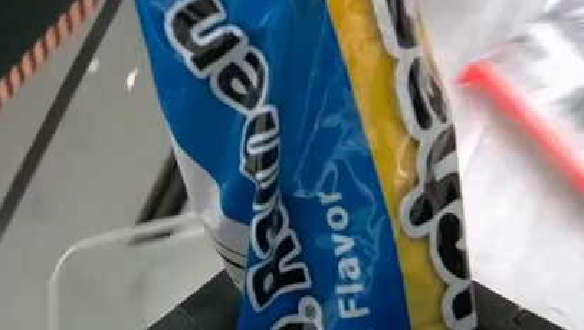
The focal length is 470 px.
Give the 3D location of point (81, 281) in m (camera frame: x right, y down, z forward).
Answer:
(-0.126, 0.070, 0.276)

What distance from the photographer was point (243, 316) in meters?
0.06

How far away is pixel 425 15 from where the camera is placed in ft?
1.07

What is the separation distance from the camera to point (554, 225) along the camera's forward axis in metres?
0.27

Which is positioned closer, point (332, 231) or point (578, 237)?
point (332, 231)

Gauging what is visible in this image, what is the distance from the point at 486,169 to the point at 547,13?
0.10 metres

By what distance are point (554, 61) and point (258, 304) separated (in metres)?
0.26

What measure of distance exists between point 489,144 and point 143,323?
0.25 metres

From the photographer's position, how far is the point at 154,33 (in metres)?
0.06

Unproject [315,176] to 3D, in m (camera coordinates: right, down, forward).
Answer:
(0.003, 0.002, 0.061)

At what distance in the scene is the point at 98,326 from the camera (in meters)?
0.28

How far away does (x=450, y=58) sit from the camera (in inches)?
12.27

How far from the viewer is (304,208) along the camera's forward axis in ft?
0.20

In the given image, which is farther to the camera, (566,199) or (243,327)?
(566,199)

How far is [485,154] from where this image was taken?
0.950 ft

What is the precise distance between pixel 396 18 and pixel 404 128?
0.56 inches

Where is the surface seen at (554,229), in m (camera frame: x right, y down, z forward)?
(0.153, 0.038, 0.266)

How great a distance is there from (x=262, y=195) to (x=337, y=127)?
1.3cm

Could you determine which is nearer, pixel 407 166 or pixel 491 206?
pixel 407 166

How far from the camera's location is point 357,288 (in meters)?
0.06
